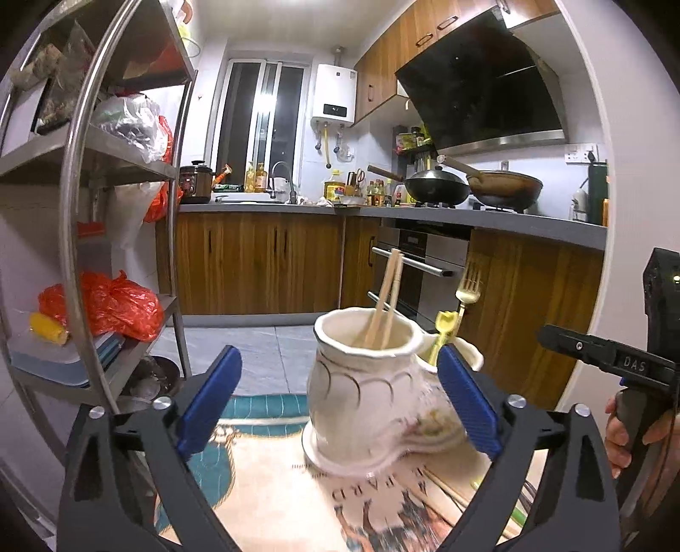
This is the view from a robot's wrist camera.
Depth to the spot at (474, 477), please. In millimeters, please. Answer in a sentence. The spot at (474, 477) appears at a camera distance of 183 mm.
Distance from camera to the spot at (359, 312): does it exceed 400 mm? Nope
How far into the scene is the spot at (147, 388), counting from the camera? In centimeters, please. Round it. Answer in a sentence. In camera coordinates, the spot at (147, 388) has a depth of 69 cm.
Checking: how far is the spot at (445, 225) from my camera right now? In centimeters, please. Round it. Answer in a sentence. The range from the camera to the spot at (445, 225) is 79 cm.
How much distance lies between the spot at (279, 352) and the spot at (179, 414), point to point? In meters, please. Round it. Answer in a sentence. A straight line from the spot at (279, 352) to the spot at (179, 414) would be 1.39 m long.
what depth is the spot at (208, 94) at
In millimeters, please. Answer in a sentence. From the lens, the spot at (208, 94) is about 1490 mm away.
